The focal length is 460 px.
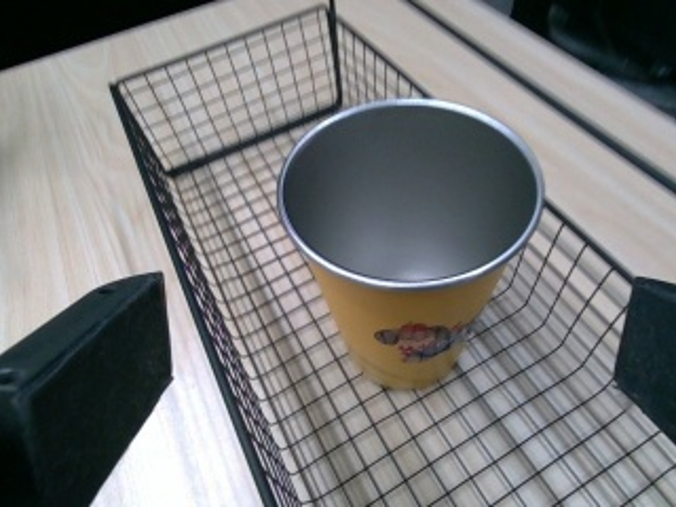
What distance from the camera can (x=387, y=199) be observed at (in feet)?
0.68

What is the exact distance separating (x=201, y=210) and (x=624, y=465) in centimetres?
27.2

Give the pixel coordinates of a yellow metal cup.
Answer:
[410,243]

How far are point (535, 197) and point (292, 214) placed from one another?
0.08 m

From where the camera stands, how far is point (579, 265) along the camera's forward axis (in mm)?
255

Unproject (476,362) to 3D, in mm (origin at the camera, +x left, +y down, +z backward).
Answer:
(-69, 54, -228)

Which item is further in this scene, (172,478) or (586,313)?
(586,313)

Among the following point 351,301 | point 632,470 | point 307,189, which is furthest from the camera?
point 632,470

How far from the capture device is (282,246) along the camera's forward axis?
286 mm

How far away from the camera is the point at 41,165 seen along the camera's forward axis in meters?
0.35

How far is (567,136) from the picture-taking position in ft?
1.04

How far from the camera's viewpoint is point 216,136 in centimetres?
35.5

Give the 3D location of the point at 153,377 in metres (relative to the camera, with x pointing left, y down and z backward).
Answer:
(0.034, 0.023, -0.085)

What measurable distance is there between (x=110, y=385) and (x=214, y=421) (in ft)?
0.55

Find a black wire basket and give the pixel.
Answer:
[216,275]

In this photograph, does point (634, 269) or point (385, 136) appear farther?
point (634, 269)

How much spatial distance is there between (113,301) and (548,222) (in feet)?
0.85

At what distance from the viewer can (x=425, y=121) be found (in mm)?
177

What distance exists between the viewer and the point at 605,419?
0.21 metres
